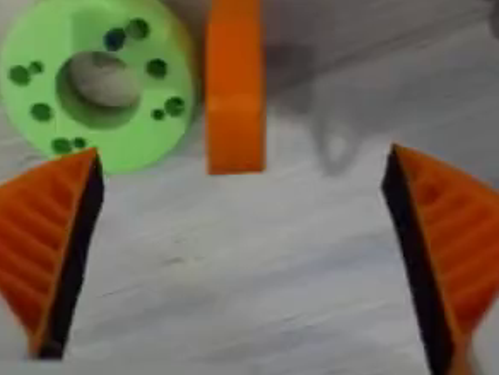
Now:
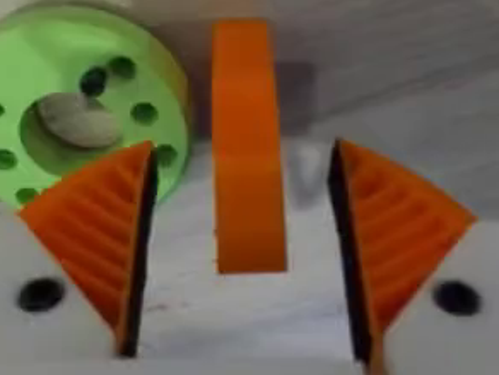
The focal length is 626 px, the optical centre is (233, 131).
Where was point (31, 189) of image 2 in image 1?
[62, 139]
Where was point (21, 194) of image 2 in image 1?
[54, 144]
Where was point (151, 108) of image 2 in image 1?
[163, 64]
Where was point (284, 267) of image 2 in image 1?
[264, 166]
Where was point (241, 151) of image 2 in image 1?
[230, 77]
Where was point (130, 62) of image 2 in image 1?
[145, 25]
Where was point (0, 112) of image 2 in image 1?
[40, 70]
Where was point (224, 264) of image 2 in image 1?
[216, 165]
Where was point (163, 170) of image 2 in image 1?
[174, 119]
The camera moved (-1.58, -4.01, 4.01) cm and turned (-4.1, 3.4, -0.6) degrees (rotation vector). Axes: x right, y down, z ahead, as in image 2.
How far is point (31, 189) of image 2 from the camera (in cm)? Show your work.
Match in image 1: (62, 139)
Lens distortion: small
Without the rotation = (62, 139) rotated by (4.1, -3.4, 0.6) degrees = (21, 92)
Disparity in y = 92 - 189 = -97 px
Pixels from centre = 92 - 131 = -39 px
Depth = (focal length * move down - pixels from centre * move ahead) / disparity = (626 * (-4.01) - (-39) * 4.01) / (-97) = (-2510.26 - (-156.39)) / (-97) = -2353.87 / (-97) = 24.3 cm
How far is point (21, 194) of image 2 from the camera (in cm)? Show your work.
Match in image 1: (54, 144)
Lens distortion: small
Without the rotation = (54, 144) rotated by (4.1, -3.4, 0.6) degrees = (13, 97)
Disparity in y = 97 - 194 = -97 px
Pixels from centre = 97 - 131 = -34 px
Depth = (focal length * move down - pixels from centre * move ahead) / disparity = (626 * (-4.01) - (-34) * 4.01) / (-97) = (-2510.26 - (-136.34)) / (-97) = -2373.92 / (-97) = 24.5 cm
